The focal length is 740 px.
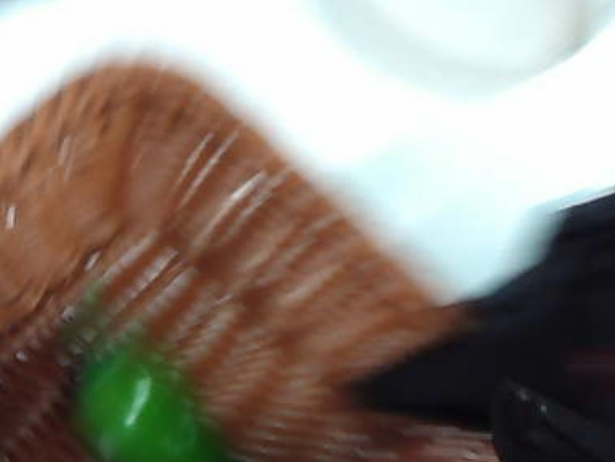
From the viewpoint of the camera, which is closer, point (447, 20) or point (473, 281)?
point (473, 281)

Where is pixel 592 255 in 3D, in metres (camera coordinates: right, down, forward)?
(0.077, 0.007, 0.209)

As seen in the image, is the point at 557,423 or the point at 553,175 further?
the point at 553,175

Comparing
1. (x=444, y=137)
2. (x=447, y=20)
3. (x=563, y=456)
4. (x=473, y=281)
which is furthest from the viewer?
(x=447, y=20)

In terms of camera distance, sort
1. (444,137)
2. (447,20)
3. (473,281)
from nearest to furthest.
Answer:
1. (473,281)
2. (444,137)
3. (447,20)

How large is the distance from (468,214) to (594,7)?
0.211 meters

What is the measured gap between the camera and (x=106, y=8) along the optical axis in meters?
0.498

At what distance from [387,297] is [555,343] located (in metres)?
0.088

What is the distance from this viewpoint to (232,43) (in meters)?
0.503

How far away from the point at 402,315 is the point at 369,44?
0.925 ft

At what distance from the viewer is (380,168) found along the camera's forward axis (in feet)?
1.522

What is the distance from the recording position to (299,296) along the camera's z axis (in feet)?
1.025

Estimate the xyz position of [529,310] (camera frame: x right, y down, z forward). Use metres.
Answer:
(0.065, 0.024, 0.223)

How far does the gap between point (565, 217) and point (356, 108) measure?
0.273m

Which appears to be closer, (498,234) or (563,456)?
(563,456)

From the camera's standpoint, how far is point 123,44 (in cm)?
48.6

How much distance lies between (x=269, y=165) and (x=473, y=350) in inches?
4.50

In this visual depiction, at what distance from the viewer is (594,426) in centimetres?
11.4

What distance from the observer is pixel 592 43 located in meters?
0.574

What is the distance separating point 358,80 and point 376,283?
240 millimetres

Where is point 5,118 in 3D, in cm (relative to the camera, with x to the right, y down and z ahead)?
(-18.3, -6.8, 43.9)

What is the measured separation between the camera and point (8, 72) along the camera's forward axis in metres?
0.456

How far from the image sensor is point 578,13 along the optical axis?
56.0 centimetres
